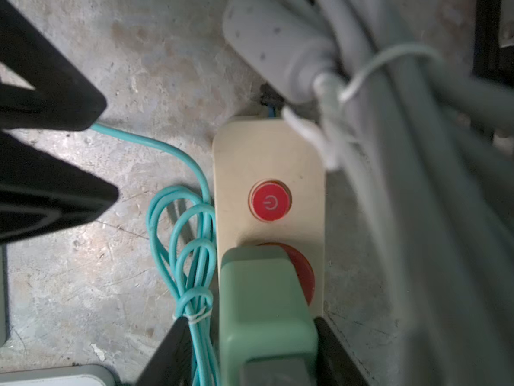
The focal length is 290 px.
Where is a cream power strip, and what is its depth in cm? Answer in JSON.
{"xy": [267, 155], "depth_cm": 11.9}
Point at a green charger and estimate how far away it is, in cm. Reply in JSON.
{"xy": [263, 298], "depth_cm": 8.5}
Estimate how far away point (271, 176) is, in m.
0.120
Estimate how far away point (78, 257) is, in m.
0.158
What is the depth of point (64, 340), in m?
0.167
